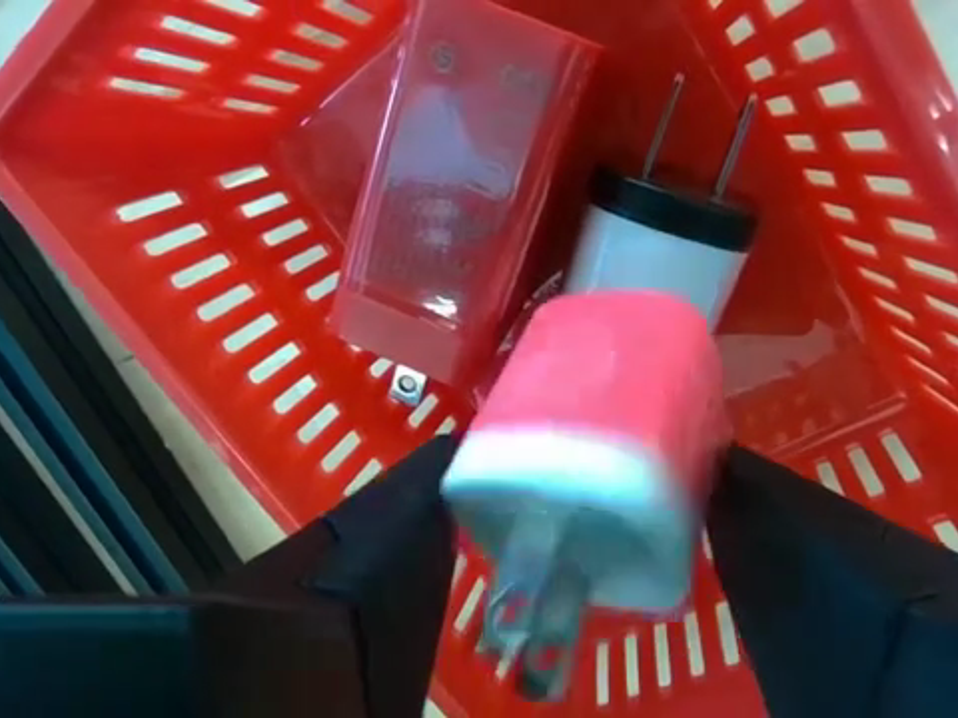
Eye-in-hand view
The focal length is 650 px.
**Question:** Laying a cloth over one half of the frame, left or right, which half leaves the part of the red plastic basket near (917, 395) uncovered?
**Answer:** left

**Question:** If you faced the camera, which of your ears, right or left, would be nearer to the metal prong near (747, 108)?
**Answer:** left

